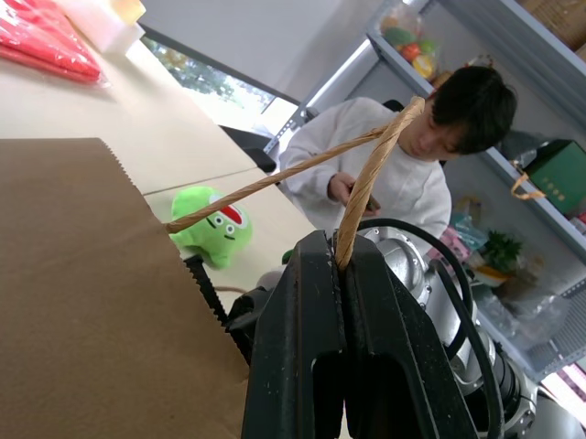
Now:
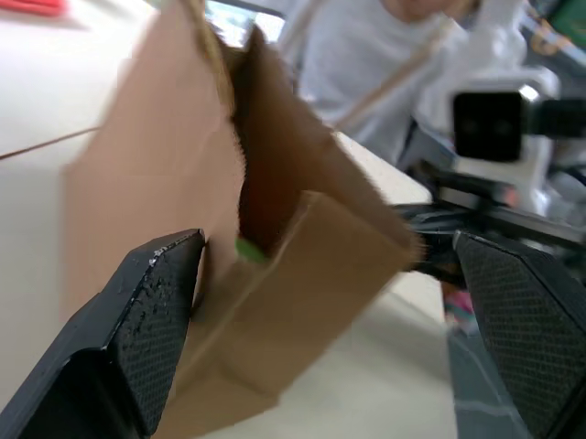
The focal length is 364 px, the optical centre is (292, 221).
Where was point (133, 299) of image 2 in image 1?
on the gripper
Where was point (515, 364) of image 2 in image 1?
on the gripper
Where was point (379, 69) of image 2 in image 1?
[380, 187]
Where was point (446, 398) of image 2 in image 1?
out of view
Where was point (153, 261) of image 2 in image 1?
on the gripper
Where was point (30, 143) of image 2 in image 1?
hidden
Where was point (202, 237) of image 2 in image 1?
on the gripper
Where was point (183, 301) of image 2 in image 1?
on the gripper
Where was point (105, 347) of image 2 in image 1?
on the gripper
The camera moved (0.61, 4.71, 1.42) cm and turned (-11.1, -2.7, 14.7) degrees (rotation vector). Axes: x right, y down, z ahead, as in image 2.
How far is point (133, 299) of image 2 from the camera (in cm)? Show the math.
Same point in image 1: it moves with the camera, so can't triangulate
Estimated depth ~ 6.2 cm
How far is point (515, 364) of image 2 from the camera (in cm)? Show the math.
Same point in image 1: it moves with the camera, so can't triangulate
Estimated depth ~ 7.4 cm
